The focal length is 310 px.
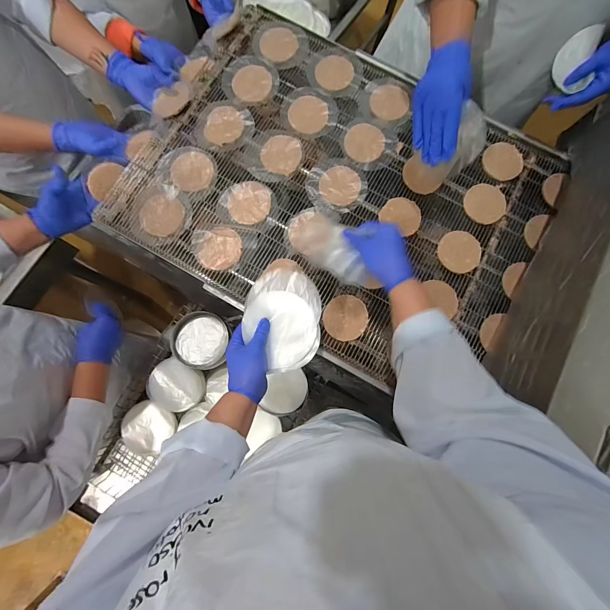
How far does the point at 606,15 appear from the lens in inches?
21.47

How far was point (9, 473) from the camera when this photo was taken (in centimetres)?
45.5

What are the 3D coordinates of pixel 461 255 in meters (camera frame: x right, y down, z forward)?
(0.308, -0.097, 0.603)

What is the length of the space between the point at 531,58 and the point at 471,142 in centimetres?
37.0

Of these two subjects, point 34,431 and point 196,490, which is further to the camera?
point 34,431

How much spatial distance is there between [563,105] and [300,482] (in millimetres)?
788

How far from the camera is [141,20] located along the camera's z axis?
0.783m

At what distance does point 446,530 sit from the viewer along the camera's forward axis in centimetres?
18.1

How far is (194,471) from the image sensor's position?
357mm

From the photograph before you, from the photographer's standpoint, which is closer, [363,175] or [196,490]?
[196,490]

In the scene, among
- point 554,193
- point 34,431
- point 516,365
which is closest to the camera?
point 516,365

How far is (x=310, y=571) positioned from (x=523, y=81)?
949 mm

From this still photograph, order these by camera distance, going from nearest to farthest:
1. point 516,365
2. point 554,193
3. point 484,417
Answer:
point 484,417
point 516,365
point 554,193

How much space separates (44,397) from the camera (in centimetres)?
55.2

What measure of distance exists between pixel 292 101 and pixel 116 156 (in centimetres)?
38.5

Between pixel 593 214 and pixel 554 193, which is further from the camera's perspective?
pixel 554 193

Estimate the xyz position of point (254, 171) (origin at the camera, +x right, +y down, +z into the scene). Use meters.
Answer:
(-0.104, -0.274, 0.628)

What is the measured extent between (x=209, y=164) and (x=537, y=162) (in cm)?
69.9

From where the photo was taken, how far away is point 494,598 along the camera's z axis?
147 mm

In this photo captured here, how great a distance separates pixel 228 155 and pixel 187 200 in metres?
0.128

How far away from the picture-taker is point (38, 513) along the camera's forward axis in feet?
1.526

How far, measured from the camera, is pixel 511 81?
691mm

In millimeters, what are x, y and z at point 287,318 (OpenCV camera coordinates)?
(-28, 22, 503)
